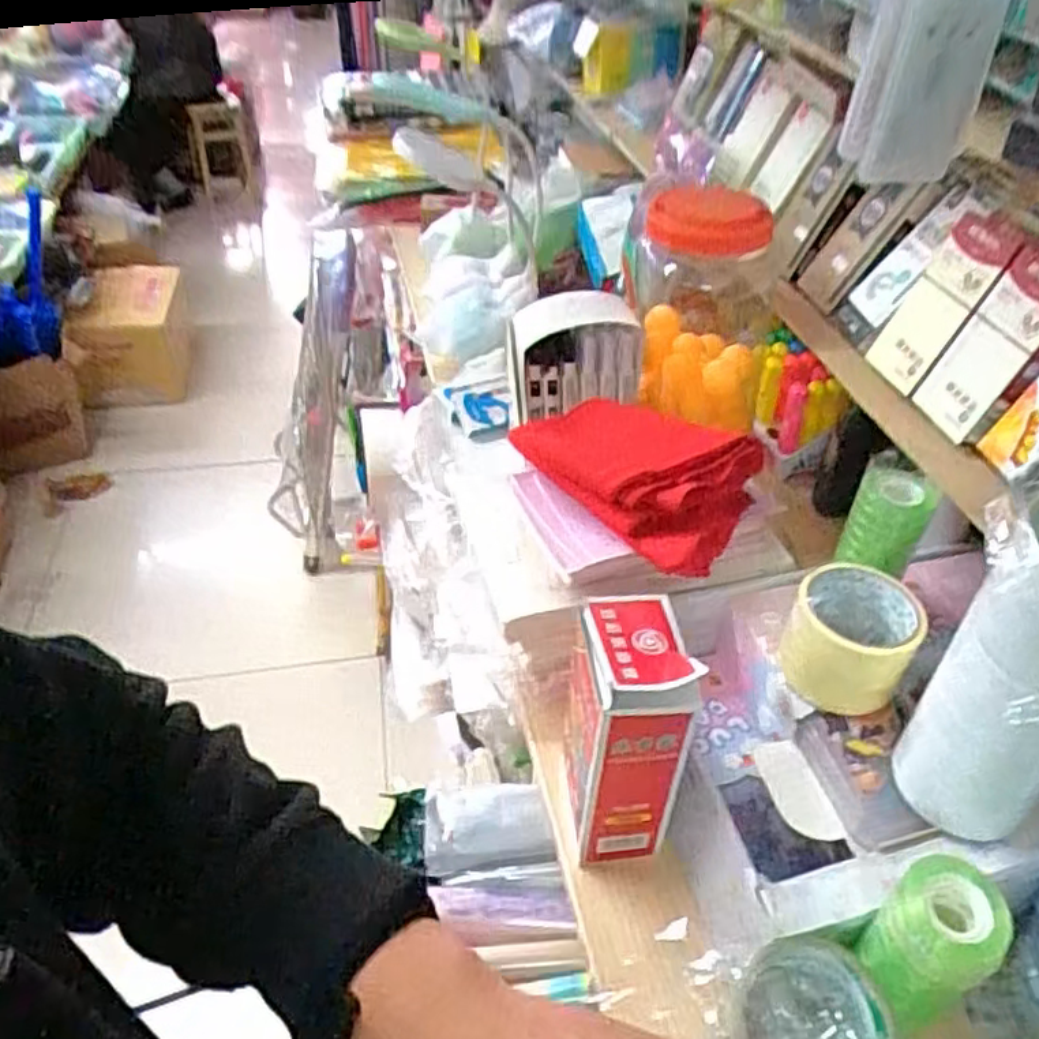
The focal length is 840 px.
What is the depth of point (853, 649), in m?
0.590
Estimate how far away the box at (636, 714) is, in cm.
58.1
